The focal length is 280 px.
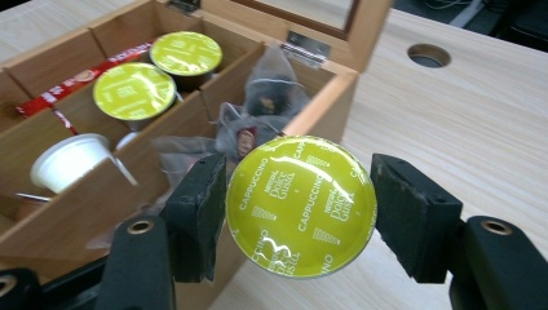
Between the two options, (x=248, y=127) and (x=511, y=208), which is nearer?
(x=248, y=127)

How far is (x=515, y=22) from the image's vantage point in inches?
31.49

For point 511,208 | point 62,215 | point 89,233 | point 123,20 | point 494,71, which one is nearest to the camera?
point 62,215

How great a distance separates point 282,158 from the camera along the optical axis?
0.298ft

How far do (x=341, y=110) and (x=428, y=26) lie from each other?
267 mm

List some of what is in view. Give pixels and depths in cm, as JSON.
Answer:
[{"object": "foil", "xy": [300, 204], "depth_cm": 8.5}]

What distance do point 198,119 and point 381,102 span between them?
0.617ft

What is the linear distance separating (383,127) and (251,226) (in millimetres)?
217

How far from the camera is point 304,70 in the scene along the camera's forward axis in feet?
0.697

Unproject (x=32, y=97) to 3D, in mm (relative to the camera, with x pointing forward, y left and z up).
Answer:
(231, 200, 47)

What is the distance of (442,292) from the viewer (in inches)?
7.11

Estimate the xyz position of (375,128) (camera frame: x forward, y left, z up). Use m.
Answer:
(0.266, -0.097, 0.025)

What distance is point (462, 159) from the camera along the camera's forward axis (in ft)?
0.795

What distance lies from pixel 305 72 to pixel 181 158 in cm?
11.0

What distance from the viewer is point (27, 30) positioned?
1.272ft

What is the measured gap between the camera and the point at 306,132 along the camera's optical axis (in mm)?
168

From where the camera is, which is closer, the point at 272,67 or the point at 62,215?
the point at 62,215

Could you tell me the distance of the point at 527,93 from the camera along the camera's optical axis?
0.291 metres
